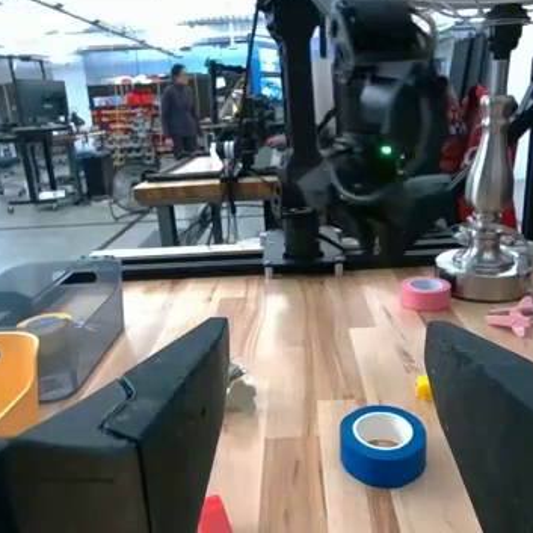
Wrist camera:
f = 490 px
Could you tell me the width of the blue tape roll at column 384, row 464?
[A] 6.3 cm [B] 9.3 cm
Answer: [A] 6.3 cm
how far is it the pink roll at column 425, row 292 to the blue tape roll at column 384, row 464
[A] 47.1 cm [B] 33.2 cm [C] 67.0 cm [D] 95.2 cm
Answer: [B] 33.2 cm
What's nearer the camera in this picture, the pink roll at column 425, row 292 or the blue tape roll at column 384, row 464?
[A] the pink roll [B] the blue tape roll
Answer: [B] the blue tape roll
